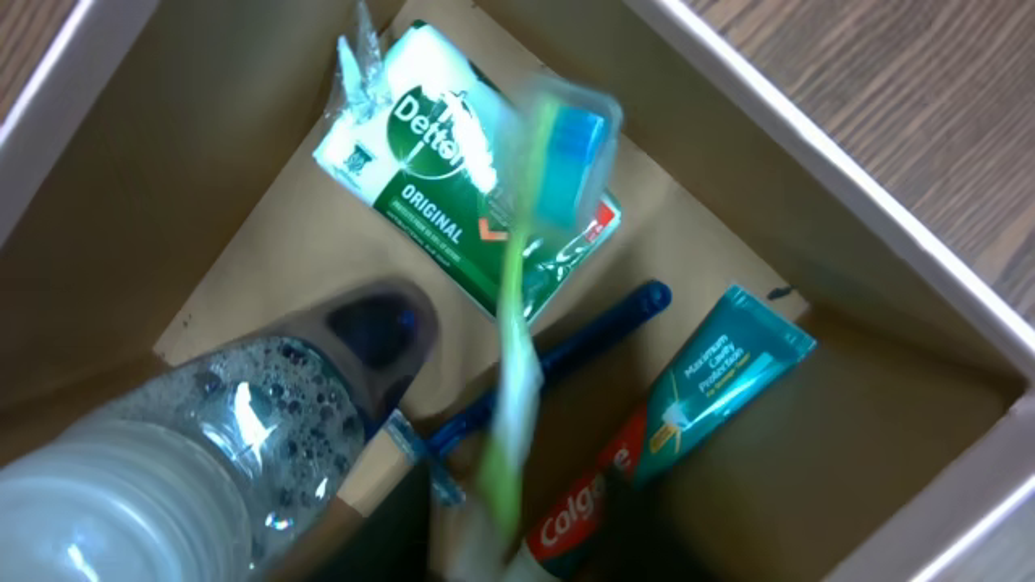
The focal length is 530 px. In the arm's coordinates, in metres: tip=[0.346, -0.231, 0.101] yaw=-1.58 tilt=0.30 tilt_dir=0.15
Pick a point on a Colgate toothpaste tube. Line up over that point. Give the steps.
Colgate toothpaste tube: at (746, 346)
Spot straight below the gripper: (530, 338)
Error right in the picture ≈ 0.075 m
Error up in the picture ≈ 0.003 m
Picture right, in the arm's axes = (cos(yaw), sin(yaw)) = (cos(-1.58), sin(-1.58)) = (-0.009, -1.000)
Picture up, in the arm's axes = (-sin(yaw), cos(yaw)) = (1.000, -0.009)
Move = error right × picture right + error up × picture up = 0.075 × (-0.009, -1.000) + 0.003 × (1.000, -0.009) = (0.002, -0.075) m
Goal = tip + move = (0.346, -0.231) + (0.002, -0.075) = (0.348, -0.306) m
Distance to move = √(0.002² + (-0.075)²) = 0.075 m
Lined up before the move (within 0.02 m)? 0.075 ≥ 0.02, so no
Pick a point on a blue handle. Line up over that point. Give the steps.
Blue handle: at (649, 299)
Spot straight below the gripper: (530, 338)
Error right in the picture ≈ 0.044 m
Error up in the picture ≈ 0.015 m
Picture right, in the arm's axes = (cos(yaw), sin(yaw)) = (cos(-1.58), sin(-1.58)) = (-0.009, -1.000)
Picture up, in the arm's axes = (-sin(yaw), cos(yaw)) = (1.000, -0.009)
Move = error right × picture right + error up × picture up = 0.044 × (-0.009, -1.000) + 0.015 × (1.000, -0.009) = (0.015, -0.044) m
Goal = tip + move = (0.346, -0.231) + (0.015, -0.044) = (0.361, -0.275) m
Distance to move = √(0.015² + (-0.044)²) = 0.046 m
Lined up before the move (within 0.02 m)? 0.046 ≥ 0.02, so no
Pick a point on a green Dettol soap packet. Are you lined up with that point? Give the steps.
Green Dettol soap packet: at (411, 159)
Spot straight below the gripper: (530, 338)
Error right in the picture ≈ -0.037 m
Error up in the picture ≈ 0.063 m
Picture right, in the arm's axes = (cos(yaw), sin(yaw)) = (cos(-1.58), sin(-1.58)) = (-0.009, -1.000)
Picture up, in the arm's axes = (-sin(yaw), cos(yaw)) = (1.000, -0.009)
Move = error right × picture right + error up × picture up = -0.037 × (-0.009, -1.000) + 0.063 × (1.000, -0.009) = (0.063, 0.036) m
Goal = tip + move = (0.346, -0.231) + (0.063, 0.036) = (0.409, -0.195) m
Distance to move = √(0.063² + 0.036²) = 0.073 m
Lined up (within 0.02 m)? 0.073 ≥ 0.02, so no
